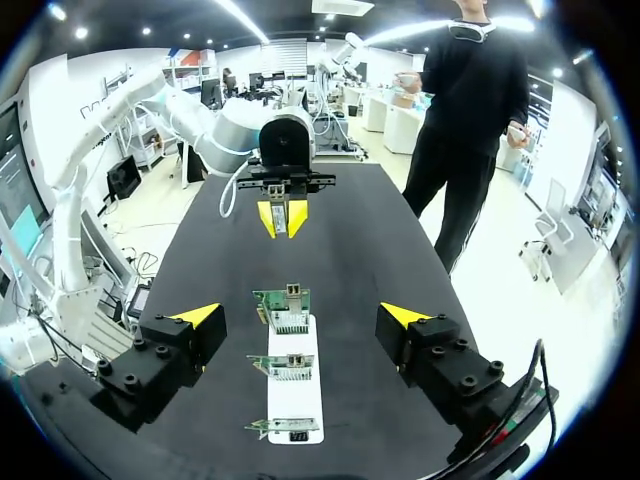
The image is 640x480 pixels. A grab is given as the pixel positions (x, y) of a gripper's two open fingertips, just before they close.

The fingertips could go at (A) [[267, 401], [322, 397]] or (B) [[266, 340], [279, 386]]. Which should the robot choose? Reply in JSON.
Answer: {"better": "B", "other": "slips"}

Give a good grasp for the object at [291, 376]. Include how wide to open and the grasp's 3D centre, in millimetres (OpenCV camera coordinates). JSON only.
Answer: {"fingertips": [[242, 366], [326, 359]], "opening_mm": 90, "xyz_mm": [-25, 136, 186]}

